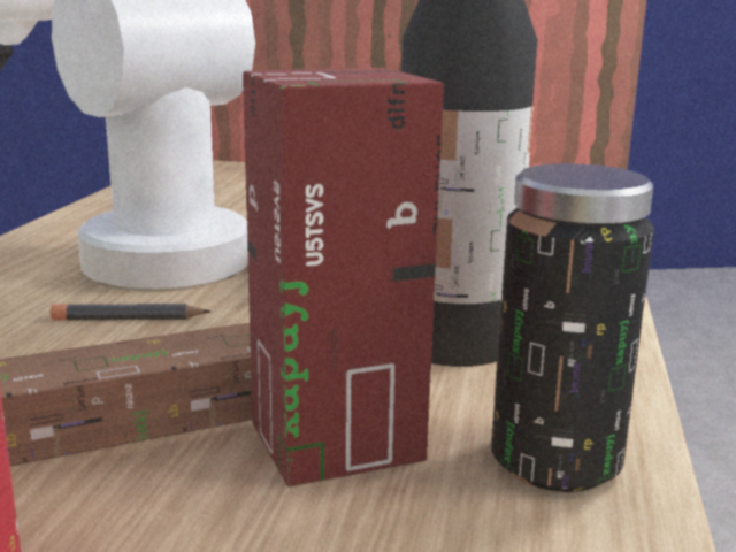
Q: So how far away from us is the pencil near (x=124, y=312) in this picture? Answer in inches. No need to be exact.
A: From the lens, the pencil near (x=124, y=312) is about 23 inches away.
Q: So how far away from us is the box near (x=340, y=266) in this picture? Answer in inches. No need to be exact.
A: From the lens, the box near (x=340, y=266) is about 14 inches away.
Q: So how far away from us is the jar near (x=570, y=323) in this picture? Answer in inches. No need to be exact.
A: From the lens, the jar near (x=570, y=323) is about 14 inches away.
